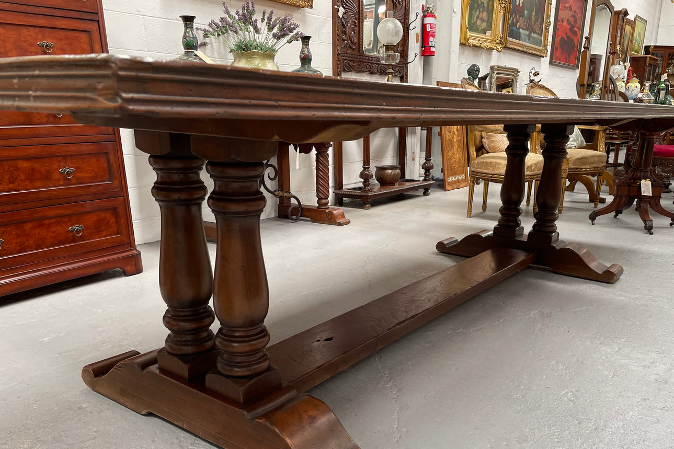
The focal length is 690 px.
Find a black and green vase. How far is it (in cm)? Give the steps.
Location: (189, 41)
Endpoints: (186, 16), (191, 60)
Span in pixels = sqrt((191 - 186)^2 + (60 - 16)^2) = 44 px
Actual span: about 20.1 cm
Distance = focal length * actual span / span in pixels = 690 * 20.1 / 44 = 315.2 cm
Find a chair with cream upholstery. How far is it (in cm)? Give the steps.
Location: (491, 156)
Endpoints: (464, 78), (502, 182)
Span in pixels = sqrt((502 - 464)^2 + (182 - 78)^2) = 111 px
Actual span: about 63.1 cm
Distance = focal length * actual span / span in pixels = 690 * 63.1 / 111 = 392.2 cm
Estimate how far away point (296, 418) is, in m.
1.74
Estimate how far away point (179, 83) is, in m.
1.35
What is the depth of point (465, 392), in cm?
204.1
